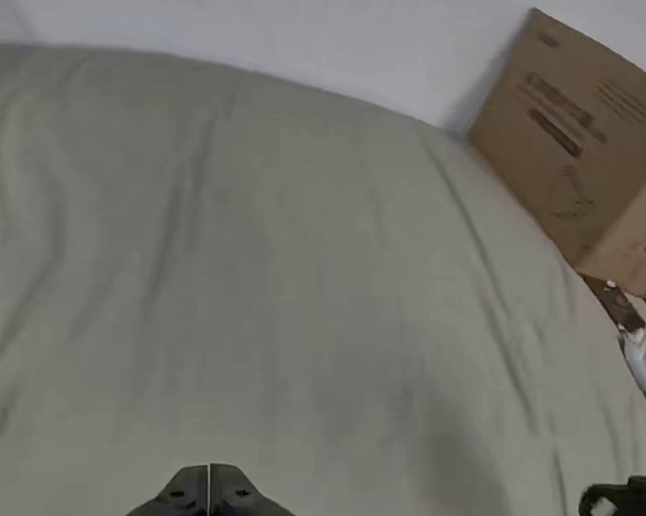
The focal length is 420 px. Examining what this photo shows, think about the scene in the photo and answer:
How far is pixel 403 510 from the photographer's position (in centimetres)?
31.2

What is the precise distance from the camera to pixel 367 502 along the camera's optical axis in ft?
1.002

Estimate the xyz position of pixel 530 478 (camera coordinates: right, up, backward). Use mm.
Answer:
(250, -233, -398)

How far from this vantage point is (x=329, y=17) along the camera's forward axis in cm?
97.2

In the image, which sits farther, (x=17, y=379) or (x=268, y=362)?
(x=268, y=362)

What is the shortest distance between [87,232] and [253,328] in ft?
0.668

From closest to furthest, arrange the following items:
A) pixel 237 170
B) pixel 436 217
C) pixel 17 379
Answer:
pixel 17 379 < pixel 237 170 < pixel 436 217

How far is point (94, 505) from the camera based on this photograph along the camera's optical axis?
213 millimetres

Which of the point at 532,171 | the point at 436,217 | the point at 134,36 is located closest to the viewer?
the point at 436,217

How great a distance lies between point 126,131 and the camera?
0.565m

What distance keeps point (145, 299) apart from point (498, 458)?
402mm

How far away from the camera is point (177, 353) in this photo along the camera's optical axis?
13.08 inches

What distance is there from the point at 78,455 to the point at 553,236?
1.116m

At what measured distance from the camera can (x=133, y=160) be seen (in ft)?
1.681

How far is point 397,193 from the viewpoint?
743 mm

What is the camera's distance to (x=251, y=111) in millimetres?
778

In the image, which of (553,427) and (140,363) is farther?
(553,427)

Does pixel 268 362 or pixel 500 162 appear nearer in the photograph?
pixel 268 362

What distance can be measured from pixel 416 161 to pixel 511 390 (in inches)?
22.62

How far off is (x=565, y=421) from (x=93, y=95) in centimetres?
90.1

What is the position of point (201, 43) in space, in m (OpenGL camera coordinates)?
(-0.269, 0.542, -0.921)

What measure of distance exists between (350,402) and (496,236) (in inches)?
22.55

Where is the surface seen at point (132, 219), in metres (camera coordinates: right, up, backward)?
(-0.209, 0.047, -0.428)
